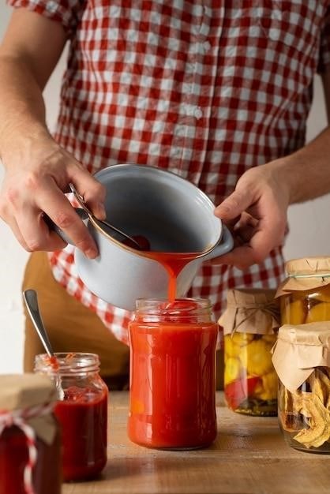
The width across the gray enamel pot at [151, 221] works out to 162 mm.
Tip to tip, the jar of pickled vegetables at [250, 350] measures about 142 mm.
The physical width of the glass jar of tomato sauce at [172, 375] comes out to 84 mm.
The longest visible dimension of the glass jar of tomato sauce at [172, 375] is 148 mm.
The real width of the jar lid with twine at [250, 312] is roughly 67 mm.
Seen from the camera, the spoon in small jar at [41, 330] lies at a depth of 1062 mm.
